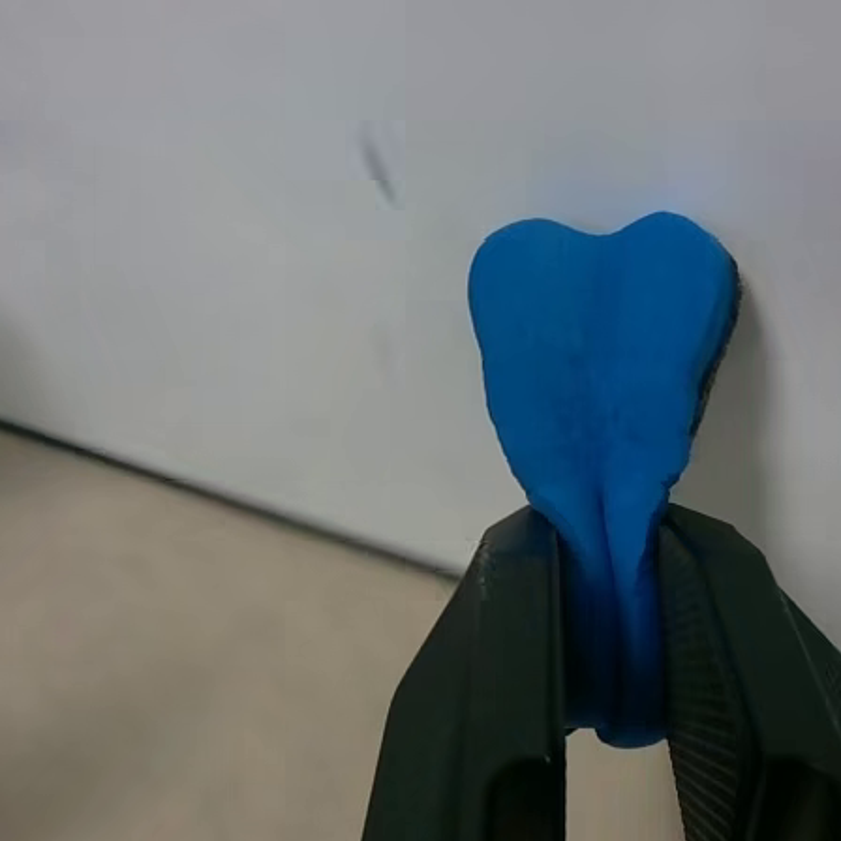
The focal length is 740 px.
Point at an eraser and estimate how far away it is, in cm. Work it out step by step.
Location: (605, 376)
Edges: (600, 235), (629, 746)
Span in pixels = √((629 − 600)² + (746 − 235)²) = 512 px
Physical span ≈ 6.6 cm
Depth = focal length × physical span / span in pixels = 740 × 6.6 / 512 = 9.5 cm
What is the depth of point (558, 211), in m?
0.11
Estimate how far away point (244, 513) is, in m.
0.18
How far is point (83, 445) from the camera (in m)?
0.19
